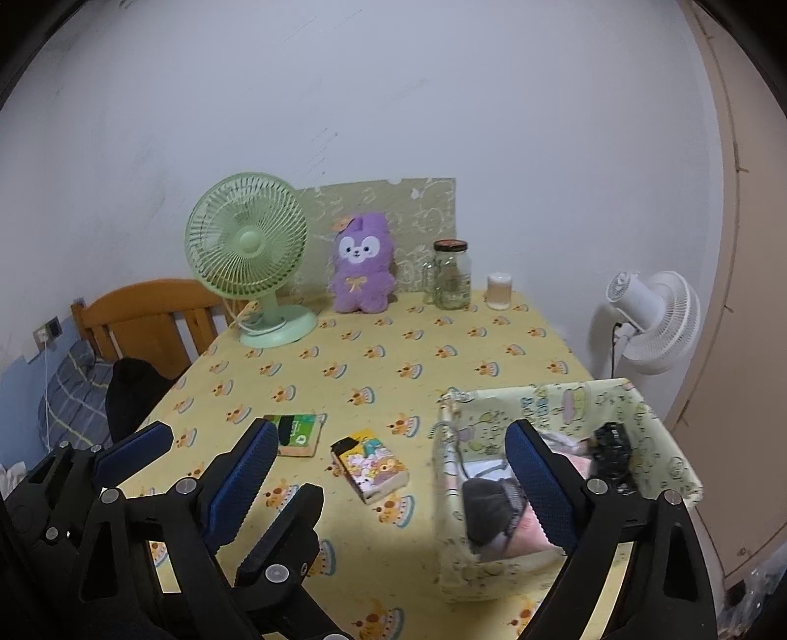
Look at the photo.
1. Subtracting the camera distance of the purple plush toy from that of the green fan, is the result negative or positive?
negative
2. To get the green fan more centred, should the arm rotate the camera a bit right?
no
3. Turning the picture 90 degrees clockwise into portrait, which half would hold the green fan, the top or bottom?
top
4. A helper must lay a rope straight from the camera to one object. Which requires the longest rope, the purple plush toy or the green fan?
the purple plush toy
